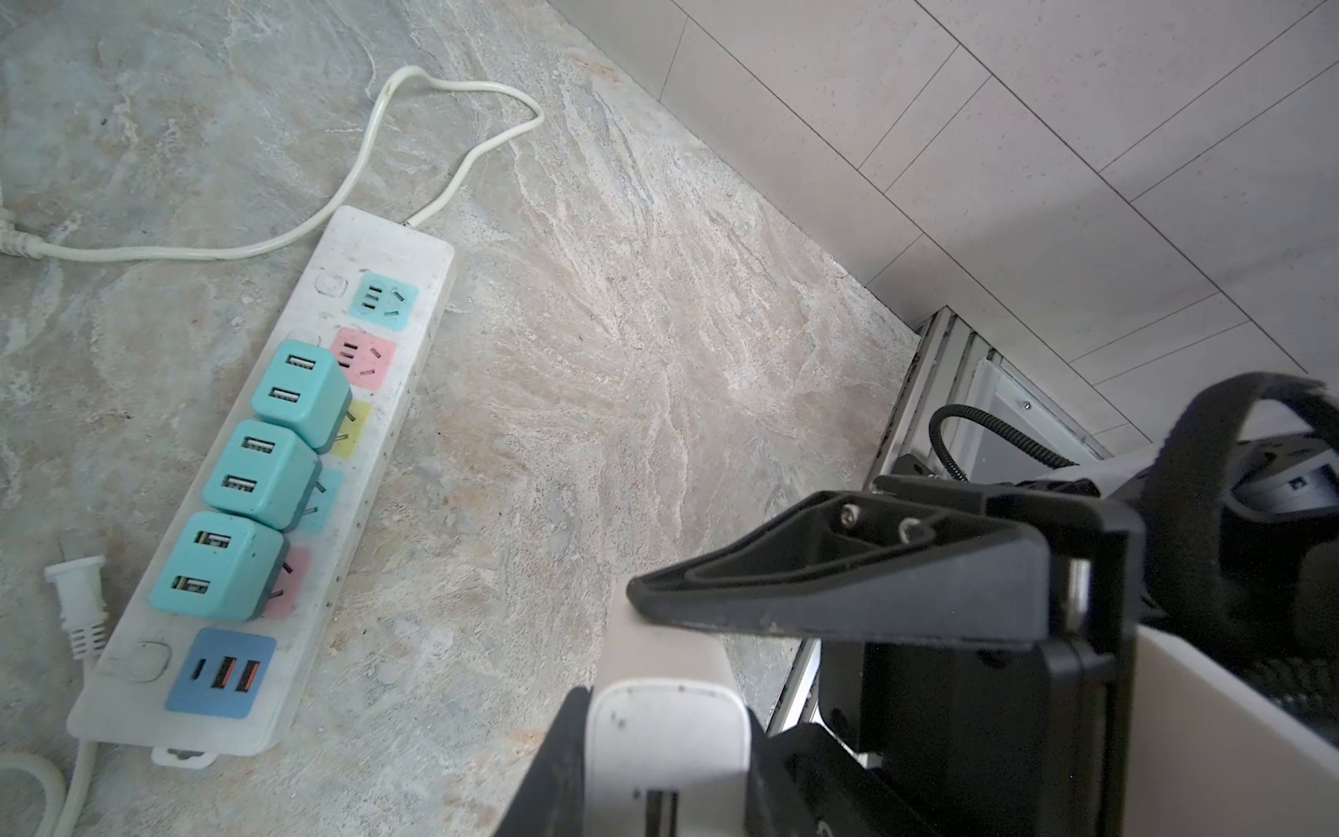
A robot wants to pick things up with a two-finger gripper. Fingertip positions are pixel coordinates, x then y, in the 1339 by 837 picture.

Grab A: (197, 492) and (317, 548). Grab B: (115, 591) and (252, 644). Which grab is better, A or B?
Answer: A

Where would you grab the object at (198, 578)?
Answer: [[201, 453], [349, 499]]

